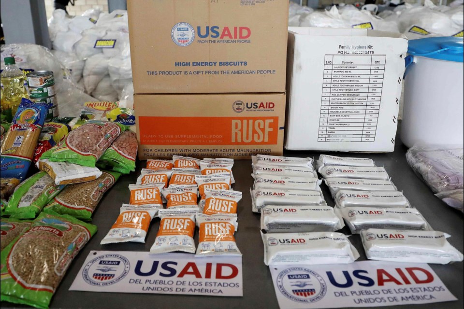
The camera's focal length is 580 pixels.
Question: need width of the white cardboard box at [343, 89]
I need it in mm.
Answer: 304 millimetres

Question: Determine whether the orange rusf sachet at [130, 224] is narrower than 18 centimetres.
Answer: Yes

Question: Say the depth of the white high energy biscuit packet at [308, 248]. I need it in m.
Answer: 1.066 metres

